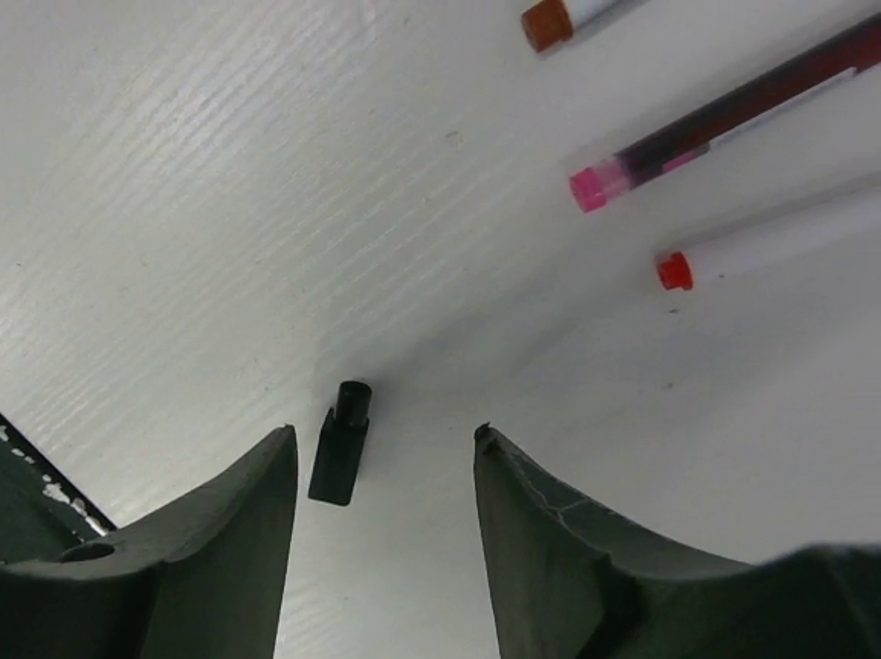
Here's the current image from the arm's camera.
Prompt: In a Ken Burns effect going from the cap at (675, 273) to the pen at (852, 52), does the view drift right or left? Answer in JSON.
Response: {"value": "right"}

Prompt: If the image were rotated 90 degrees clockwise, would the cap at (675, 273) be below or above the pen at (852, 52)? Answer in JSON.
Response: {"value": "above"}

